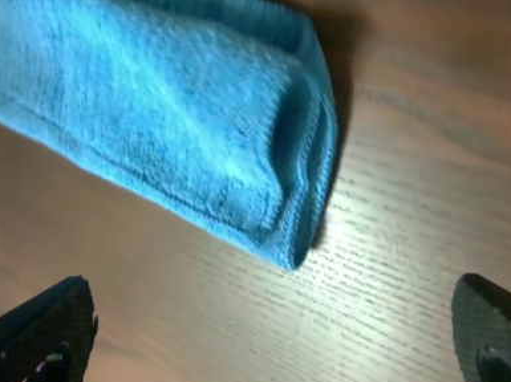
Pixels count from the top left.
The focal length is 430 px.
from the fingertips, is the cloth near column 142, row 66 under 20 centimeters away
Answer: Yes
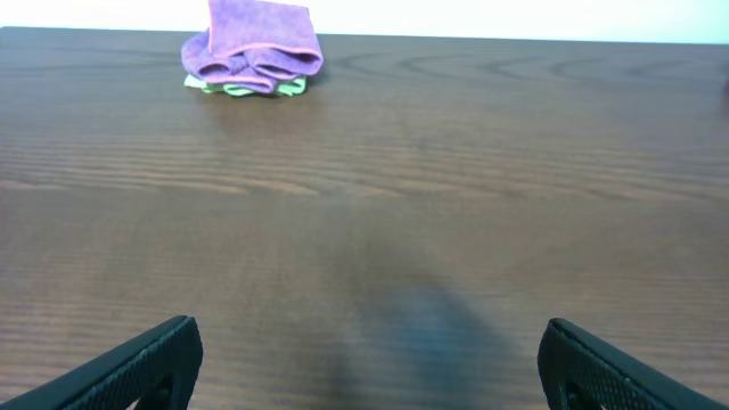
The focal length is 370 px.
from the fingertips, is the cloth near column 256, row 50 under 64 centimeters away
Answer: Yes
